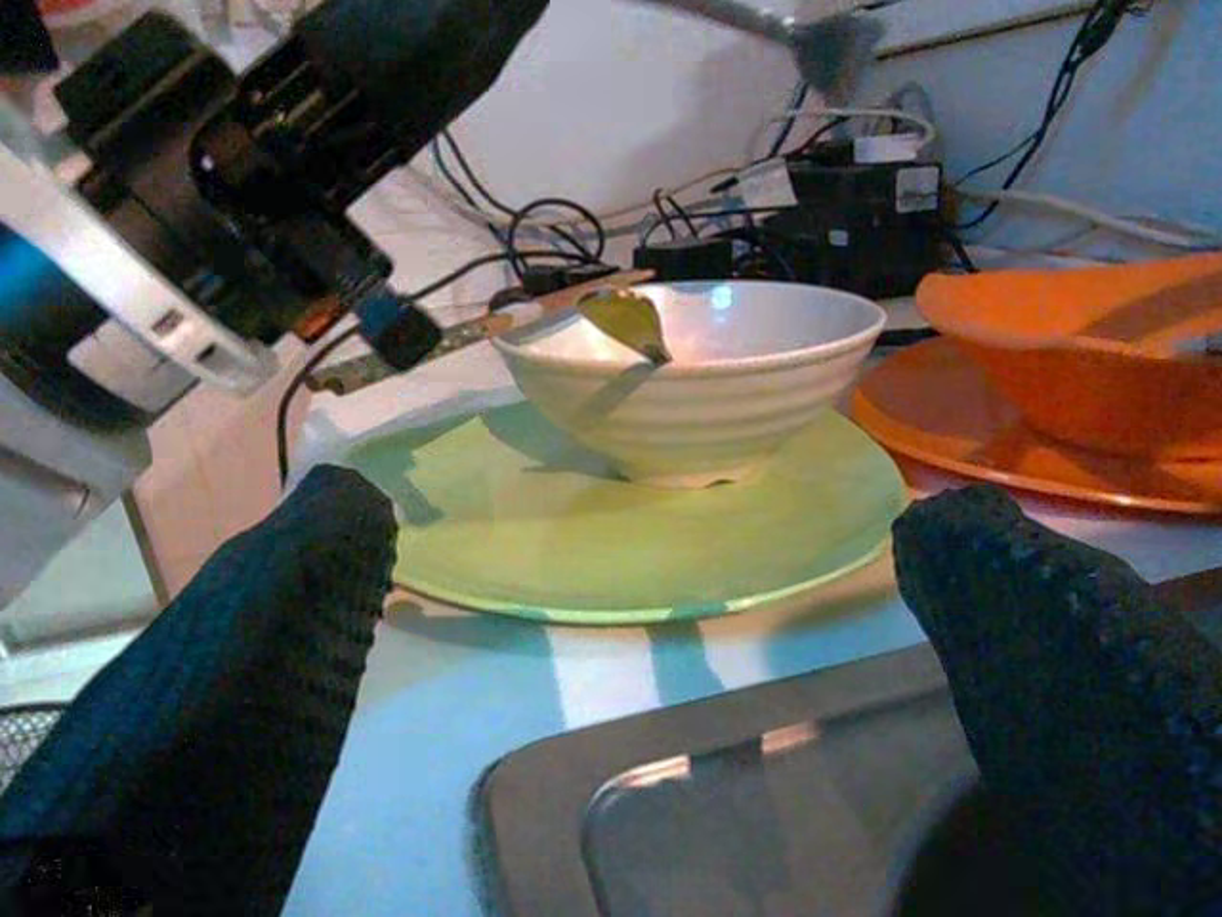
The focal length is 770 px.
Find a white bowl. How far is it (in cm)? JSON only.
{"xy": [692, 400], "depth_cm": 26.2}
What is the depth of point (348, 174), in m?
0.17
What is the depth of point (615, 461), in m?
0.31
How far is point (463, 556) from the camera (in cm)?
27.5
